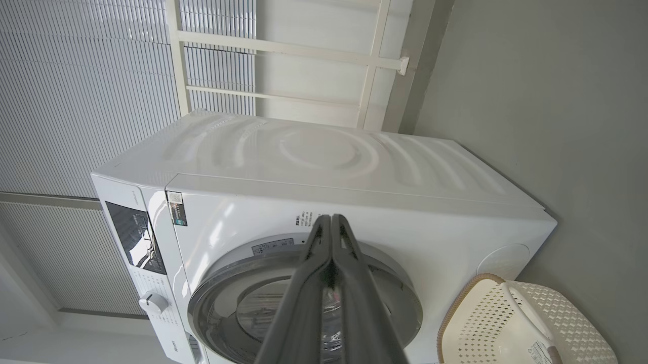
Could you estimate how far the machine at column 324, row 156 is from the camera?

0.575m.

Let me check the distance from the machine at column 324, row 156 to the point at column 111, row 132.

1.569m.

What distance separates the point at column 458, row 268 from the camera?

0.507m.

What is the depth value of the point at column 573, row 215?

0.450m.

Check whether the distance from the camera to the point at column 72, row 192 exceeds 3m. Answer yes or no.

No.

